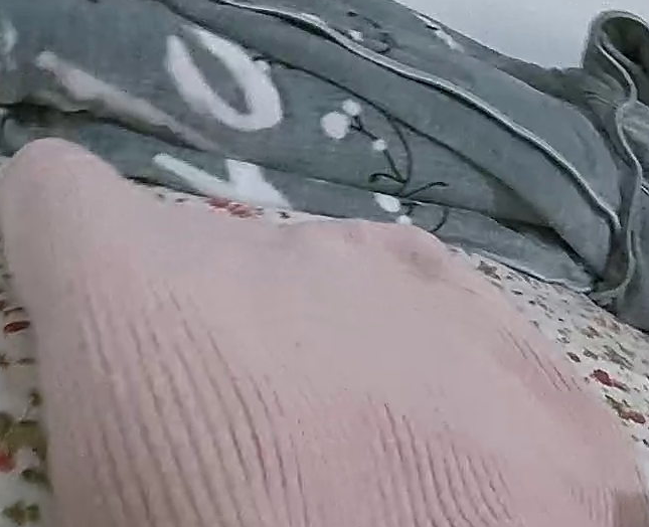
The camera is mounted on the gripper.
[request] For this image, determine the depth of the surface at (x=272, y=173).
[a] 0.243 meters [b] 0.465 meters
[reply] [b] 0.465 meters
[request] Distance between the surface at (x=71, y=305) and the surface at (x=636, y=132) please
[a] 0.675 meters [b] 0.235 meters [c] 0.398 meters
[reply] [a] 0.675 meters
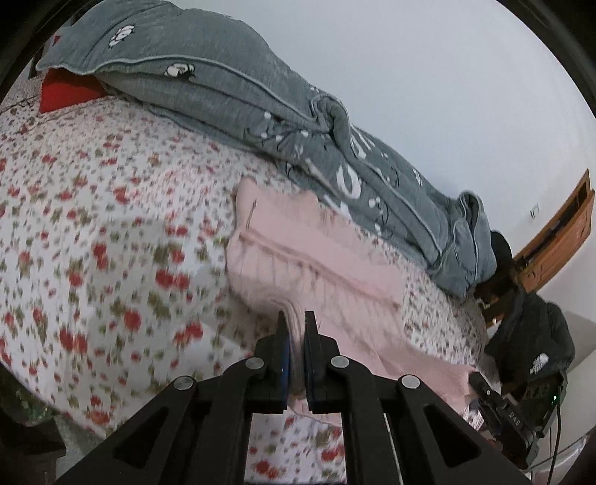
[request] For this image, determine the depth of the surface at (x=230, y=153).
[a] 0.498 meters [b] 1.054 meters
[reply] [a] 0.498 meters
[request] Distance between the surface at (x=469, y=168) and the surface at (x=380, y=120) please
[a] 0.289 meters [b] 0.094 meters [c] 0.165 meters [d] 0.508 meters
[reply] [d] 0.508 meters
